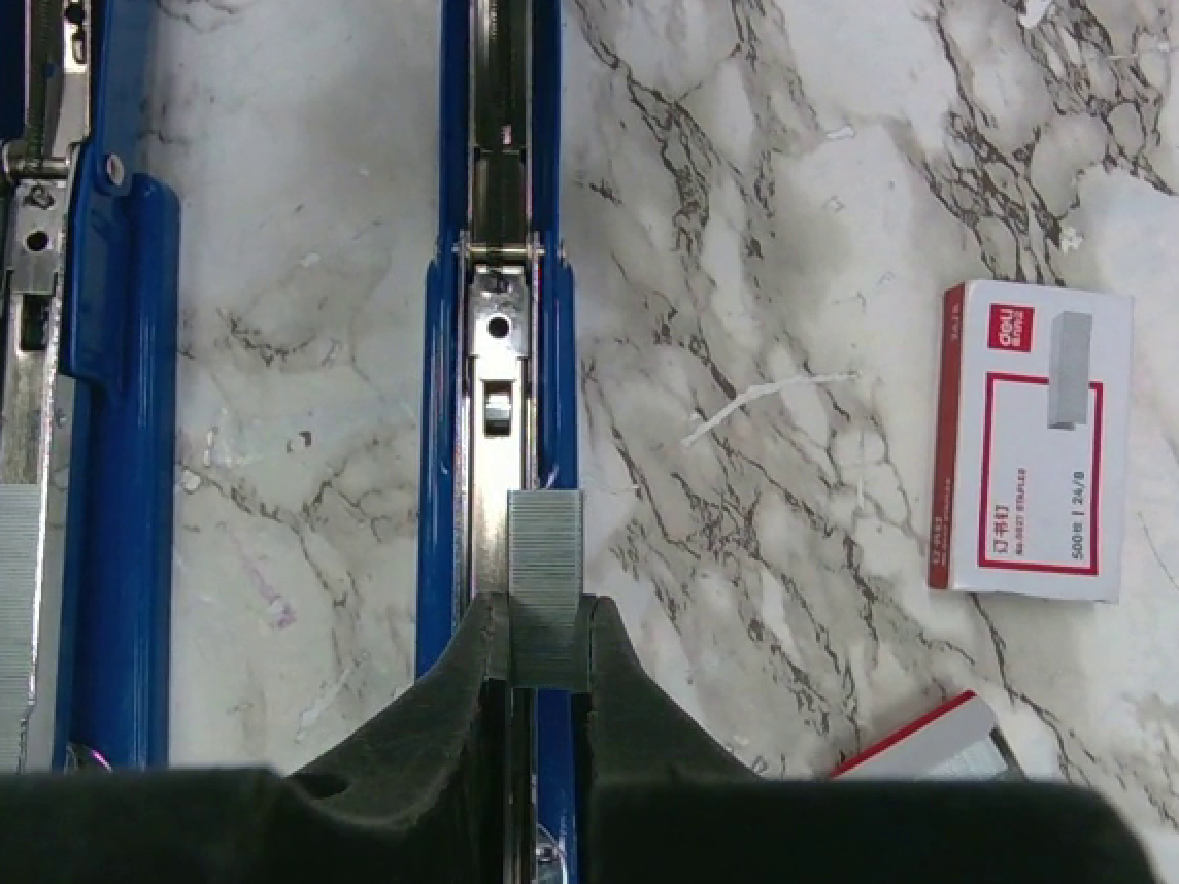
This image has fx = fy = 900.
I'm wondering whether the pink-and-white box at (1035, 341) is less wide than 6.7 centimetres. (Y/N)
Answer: Y
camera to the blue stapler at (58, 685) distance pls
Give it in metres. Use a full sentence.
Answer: Relative to the camera, the blue stapler at (58, 685) sits at a depth of 0.167 metres.
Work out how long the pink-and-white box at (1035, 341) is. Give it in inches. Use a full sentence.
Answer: In the real world, the longest dimension of the pink-and-white box at (1035, 341) is about 2.6 inches.
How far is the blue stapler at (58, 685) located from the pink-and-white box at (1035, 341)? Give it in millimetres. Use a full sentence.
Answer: The estimated distance from the pink-and-white box at (1035, 341) to the blue stapler at (58, 685) is 211 millimetres.
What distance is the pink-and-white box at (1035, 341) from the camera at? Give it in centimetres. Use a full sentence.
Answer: The range from the camera to the pink-and-white box at (1035, 341) is 19.5 centimetres.
